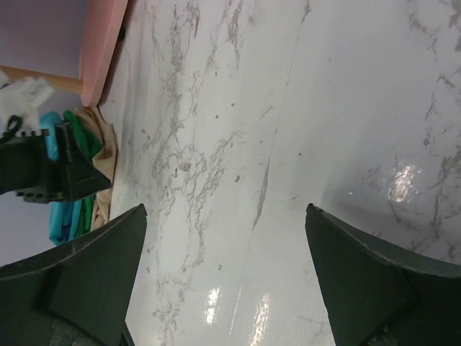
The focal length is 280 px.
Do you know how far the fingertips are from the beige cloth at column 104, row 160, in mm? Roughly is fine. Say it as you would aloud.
Three hundred seventy-nine millimetres
